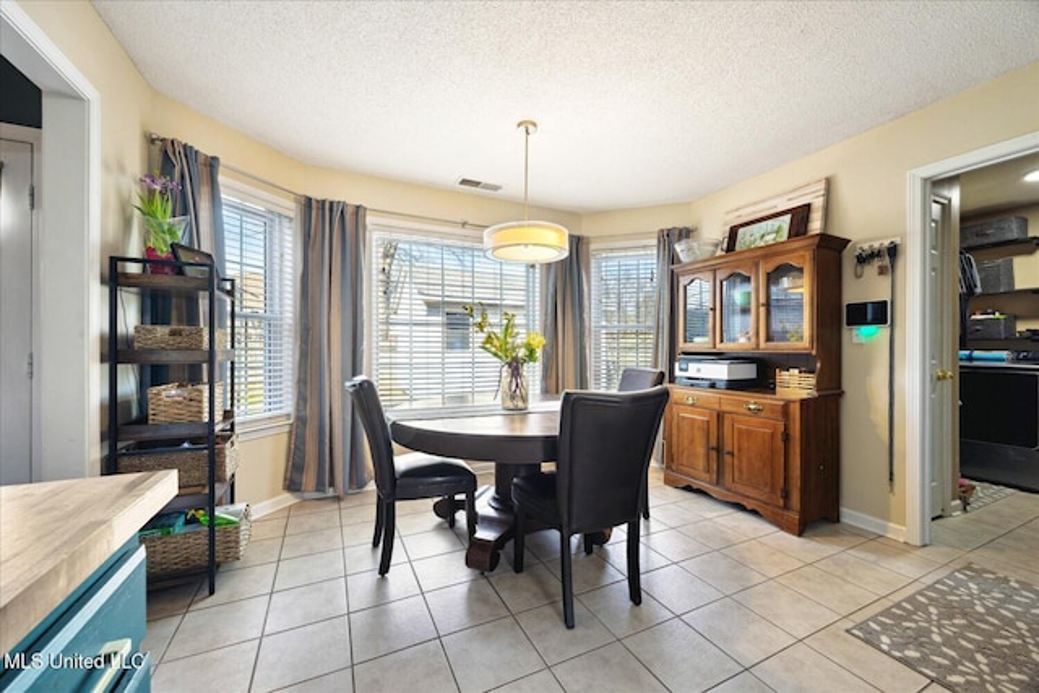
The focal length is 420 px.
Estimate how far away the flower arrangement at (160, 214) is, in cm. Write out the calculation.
Endpoints: (153, 174), (160, 255)
Real span ≈ 39.0 cm
Span in the image = √((160 - 153)² + (255 - 174)²) = 81 px
Distance = focal length × real span / span in the image = 420 × 39.0 / 81 = 202.2 cm
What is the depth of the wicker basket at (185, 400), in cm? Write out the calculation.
Endpoints: (147, 403), (223, 401)
Real span ≈ 35.6 cm
Span in the image = √((223 - 147)² + (403 - 401)²) = 76 px
Distance = focal length × real span / span in the image = 420 × 35.6 / 76 = 196.7 cm
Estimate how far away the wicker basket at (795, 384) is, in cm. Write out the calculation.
Endpoints: (774, 382), (816, 382)
Real span ≈ 28.1 cm
Span in the image = 816 - 774 = 42 px
Distance = focal length × real span / span in the image = 420 × 28.1 / 42 = 281.0 cm
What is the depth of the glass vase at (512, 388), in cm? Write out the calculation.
Endpoints: (514, 359), (514, 410)
Real span ≈ 32.1 cm
Span in the image = 410 - 359 = 51 px
Distance = focal length × real span / span in the image = 420 × 32.1 / 51 = 264.4 cm
